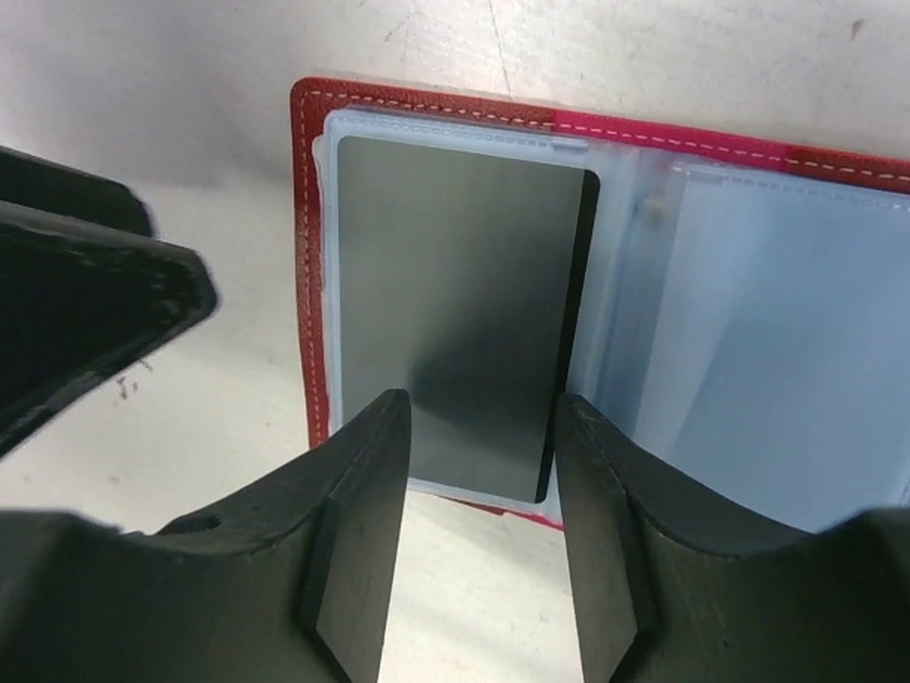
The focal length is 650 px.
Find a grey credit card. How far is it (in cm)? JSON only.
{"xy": [465, 223], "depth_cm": 13.5}
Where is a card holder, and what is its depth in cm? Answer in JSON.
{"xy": [824, 322], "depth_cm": 12.0}
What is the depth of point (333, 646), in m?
0.076
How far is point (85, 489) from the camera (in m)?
0.237
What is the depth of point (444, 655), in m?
0.210
